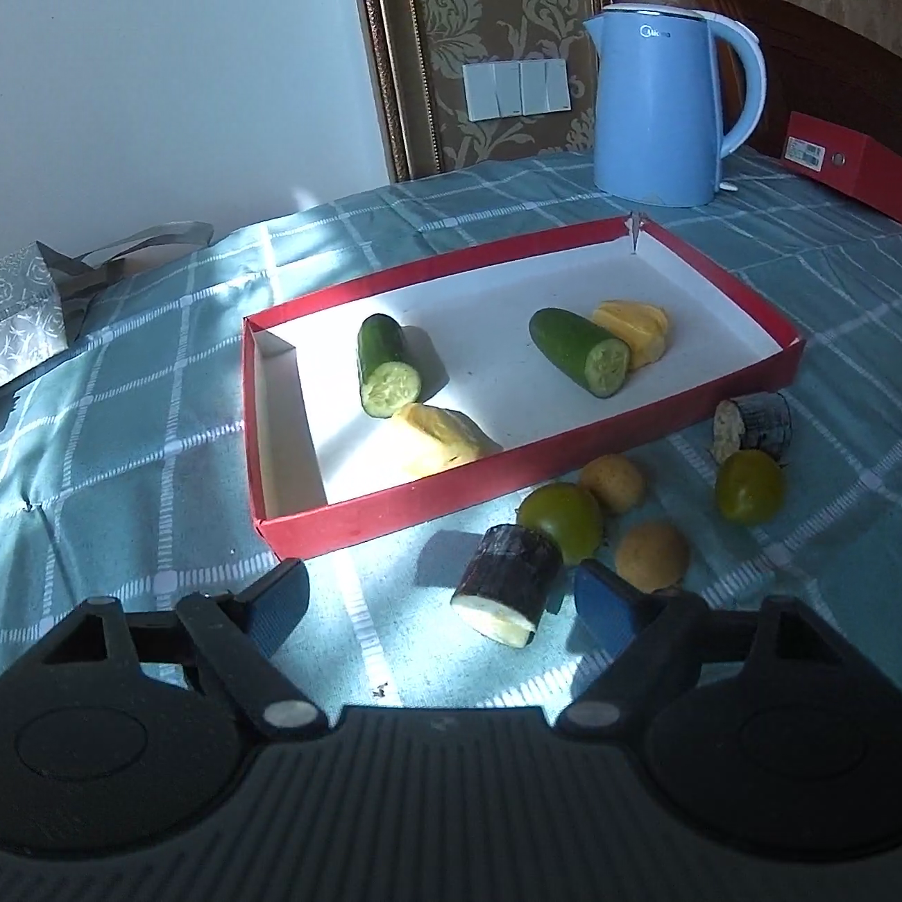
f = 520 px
**Question:** To pick up the dark-skinned sugarcane chunk at x=511, y=571, how wide is it across?
**Answer:** I'd estimate 3.1 cm.

**Question:** Between the red box at x=823, y=151 and the dark-skinned sugarcane chunk at x=511, y=571, which is further from where the shot was taken?
**Answer:** Probably the red box.

